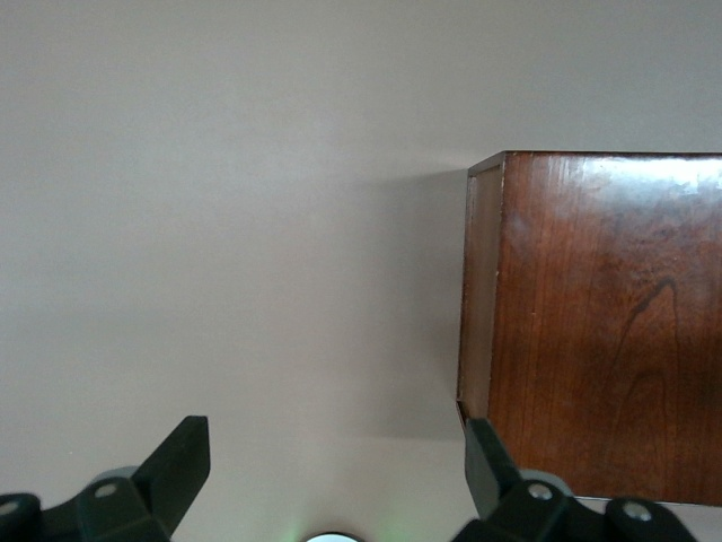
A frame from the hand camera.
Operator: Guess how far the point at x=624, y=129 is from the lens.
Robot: From where the picture was taken, the point at x=624, y=129 is about 58.2 cm away.
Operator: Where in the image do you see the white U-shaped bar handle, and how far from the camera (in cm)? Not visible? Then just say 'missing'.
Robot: missing
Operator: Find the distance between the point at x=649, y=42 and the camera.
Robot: From the viewpoint of this photo, the point at x=649, y=42 is 56.4 cm away.
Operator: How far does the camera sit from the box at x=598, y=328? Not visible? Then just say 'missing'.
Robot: The box at x=598, y=328 is at a depth of 41.6 cm.
